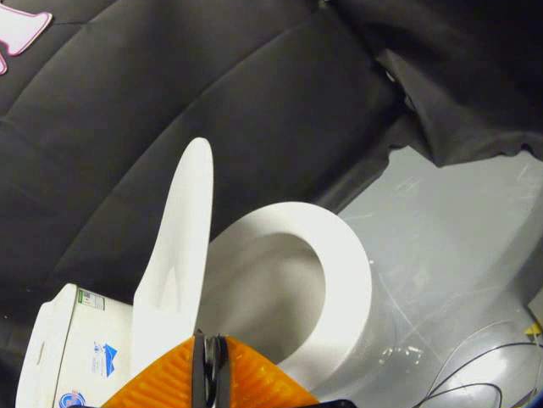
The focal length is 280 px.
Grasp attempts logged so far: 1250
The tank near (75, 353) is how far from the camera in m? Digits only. 0.312
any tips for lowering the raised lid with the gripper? Push it gently from behind near the top edge and ease it down on its hinge so it doesn't slam.
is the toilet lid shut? no, it's up
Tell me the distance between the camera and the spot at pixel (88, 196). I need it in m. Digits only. 0.590
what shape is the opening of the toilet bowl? It's a rounded oval.
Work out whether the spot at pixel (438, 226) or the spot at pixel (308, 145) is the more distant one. spot at pixel (308, 145)
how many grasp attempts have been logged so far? 1250 grasp attempts have been logged so far.
